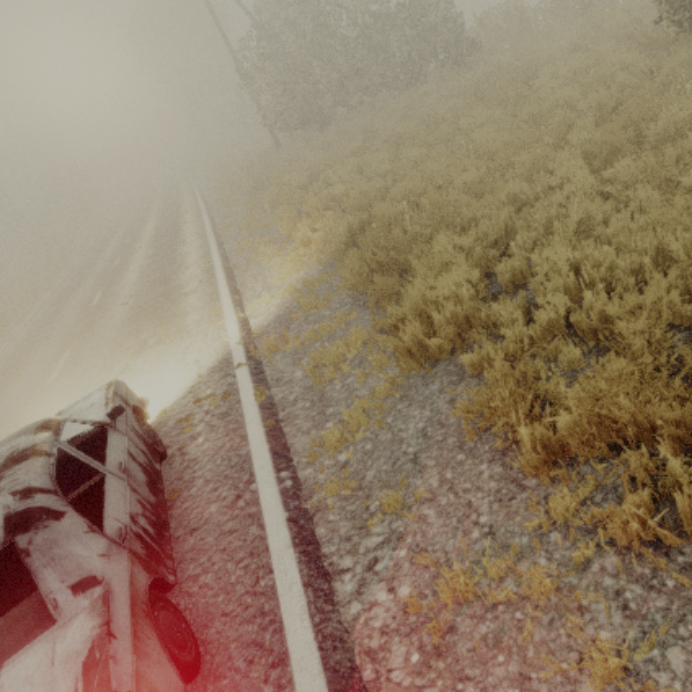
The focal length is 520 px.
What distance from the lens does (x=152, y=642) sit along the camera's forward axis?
294cm

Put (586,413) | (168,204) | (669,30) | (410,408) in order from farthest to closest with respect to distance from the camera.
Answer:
(168,204) → (669,30) → (410,408) → (586,413)

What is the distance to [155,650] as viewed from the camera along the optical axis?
115 inches

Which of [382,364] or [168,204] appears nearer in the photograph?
[382,364]

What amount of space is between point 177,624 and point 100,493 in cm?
115

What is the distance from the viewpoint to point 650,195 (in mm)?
4963

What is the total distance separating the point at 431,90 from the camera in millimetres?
18406

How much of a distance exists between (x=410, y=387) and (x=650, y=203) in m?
3.14

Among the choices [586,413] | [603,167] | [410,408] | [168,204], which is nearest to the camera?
[586,413]

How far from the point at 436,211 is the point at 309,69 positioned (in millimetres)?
18031

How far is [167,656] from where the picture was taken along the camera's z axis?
117 inches

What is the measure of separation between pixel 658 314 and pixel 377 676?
2980 millimetres

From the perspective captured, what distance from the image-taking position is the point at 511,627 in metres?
2.85

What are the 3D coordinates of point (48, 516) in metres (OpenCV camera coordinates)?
(-1.63, 0.93, 3.15)

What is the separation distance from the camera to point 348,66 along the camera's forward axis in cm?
1993

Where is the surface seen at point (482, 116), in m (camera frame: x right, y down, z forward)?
(3.04, -5.10, 10.98)

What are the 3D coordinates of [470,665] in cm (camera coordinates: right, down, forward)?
(67, 166, 282)

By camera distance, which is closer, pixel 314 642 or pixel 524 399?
pixel 314 642

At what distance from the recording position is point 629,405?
3.06 meters

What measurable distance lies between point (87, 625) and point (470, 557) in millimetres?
2097

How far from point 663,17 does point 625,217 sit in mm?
5483

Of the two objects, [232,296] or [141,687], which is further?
[232,296]
